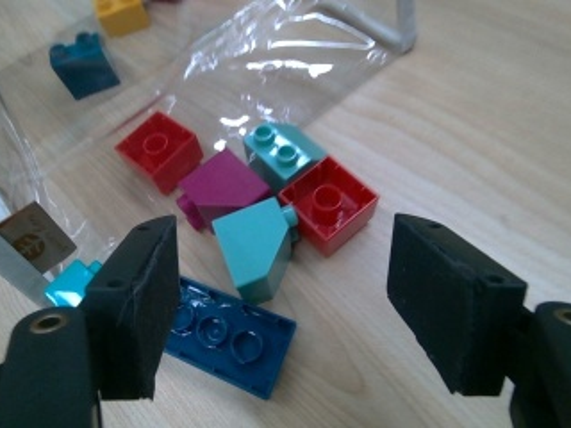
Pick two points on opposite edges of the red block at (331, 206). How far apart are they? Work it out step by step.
Real size ≈ 3.3 cm
Edges: (302, 177), (355, 230)
Size in pixels = sqrt((355 - 302)^2 + (230 - 177)^2) = 75 px
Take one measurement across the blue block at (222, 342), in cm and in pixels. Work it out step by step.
Real size ≈ 3.0 cm
Edges: (210, 373), (240, 301)
Size in pixels = sqrt((240 - 210)^2 + (373 - 301)^2) = 78 px
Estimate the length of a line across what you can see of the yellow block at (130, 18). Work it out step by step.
Real size ≈ 3.3 cm
Edges: (99, 18), (148, 18)
Size in pixels = 148 - 99 = 49 px
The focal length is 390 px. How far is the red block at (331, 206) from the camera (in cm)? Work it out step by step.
Distance = focal length * real size / size in pixels = 390 * 3.3 / 75 = 17.2 cm
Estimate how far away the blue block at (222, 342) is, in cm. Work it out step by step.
Distance = focal length * real size / size in pixels = 390 * 3.0 / 78 = 15.0 cm
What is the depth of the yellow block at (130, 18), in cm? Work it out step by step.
Distance = focal length * real size / size in pixels = 390 * 3.3 / 49 = 26.3 cm
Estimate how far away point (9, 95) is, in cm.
26.4
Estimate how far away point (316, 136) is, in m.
0.214
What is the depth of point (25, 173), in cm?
23.0
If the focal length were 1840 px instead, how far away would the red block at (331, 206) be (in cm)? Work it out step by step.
Distance = focal length * real size / size in pixels = 1840 * 3.3 / 75 = 81.0 cm
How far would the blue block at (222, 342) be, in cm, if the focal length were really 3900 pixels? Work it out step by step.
Distance = focal length * real size / size in pixels = 3900 * 3.0 / 78 = 150.0 cm
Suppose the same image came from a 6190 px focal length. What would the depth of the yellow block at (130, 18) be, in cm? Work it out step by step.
Distance = focal length * real size / size in pixels = 6190 * 3.3 / 49 = 416.9 cm
